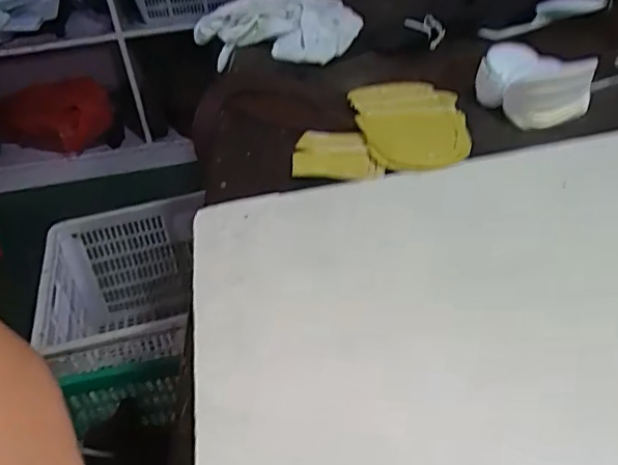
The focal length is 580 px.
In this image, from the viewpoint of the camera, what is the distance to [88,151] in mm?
2135

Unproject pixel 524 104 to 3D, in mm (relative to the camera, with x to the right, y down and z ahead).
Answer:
(209, -125, 565)

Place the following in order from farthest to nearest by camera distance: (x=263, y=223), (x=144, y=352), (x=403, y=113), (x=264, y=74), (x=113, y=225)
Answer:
1. (x=113, y=225)
2. (x=144, y=352)
3. (x=264, y=74)
4. (x=403, y=113)
5. (x=263, y=223)

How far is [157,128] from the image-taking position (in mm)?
2182

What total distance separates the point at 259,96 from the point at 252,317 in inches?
15.17

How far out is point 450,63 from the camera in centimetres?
79.2

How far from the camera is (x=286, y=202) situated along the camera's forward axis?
0.49m

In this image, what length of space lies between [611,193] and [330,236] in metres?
0.25

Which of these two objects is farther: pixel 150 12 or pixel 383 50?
pixel 150 12

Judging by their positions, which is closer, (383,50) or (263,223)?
(263,223)

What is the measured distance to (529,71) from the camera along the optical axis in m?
0.61

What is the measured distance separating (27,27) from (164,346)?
4.958ft

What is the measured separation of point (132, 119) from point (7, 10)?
57.5cm

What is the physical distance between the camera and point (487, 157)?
1.705 feet

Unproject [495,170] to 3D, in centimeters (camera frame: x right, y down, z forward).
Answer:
(16.3, -5.4, 50.9)

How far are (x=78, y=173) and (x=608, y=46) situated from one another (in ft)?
6.12

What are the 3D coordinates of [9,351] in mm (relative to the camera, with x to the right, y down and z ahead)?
(-149, 59, 289)

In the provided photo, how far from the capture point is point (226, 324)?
38.4cm

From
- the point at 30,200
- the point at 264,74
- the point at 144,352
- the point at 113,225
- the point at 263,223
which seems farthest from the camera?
the point at 30,200

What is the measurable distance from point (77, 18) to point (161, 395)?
1.87 meters

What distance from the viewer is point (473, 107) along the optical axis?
0.62 metres

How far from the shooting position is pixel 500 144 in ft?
1.75

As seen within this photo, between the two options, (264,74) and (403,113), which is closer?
(403,113)
